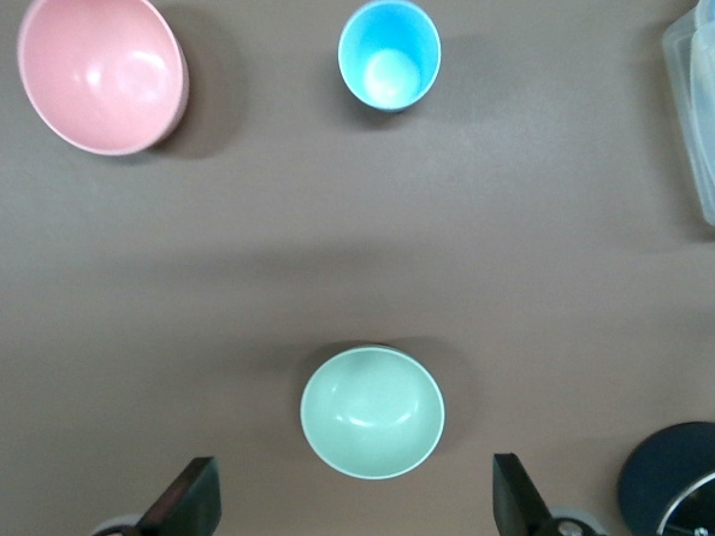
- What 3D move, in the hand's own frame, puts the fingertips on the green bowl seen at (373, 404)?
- 1 mm left, then 95 mm down, then 312 mm forward
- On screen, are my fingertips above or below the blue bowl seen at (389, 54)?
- below
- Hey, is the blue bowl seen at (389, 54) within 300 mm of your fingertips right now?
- no
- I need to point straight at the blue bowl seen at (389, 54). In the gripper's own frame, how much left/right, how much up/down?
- 15 mm right, then 239 mm up
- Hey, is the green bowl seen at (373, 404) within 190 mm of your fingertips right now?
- no
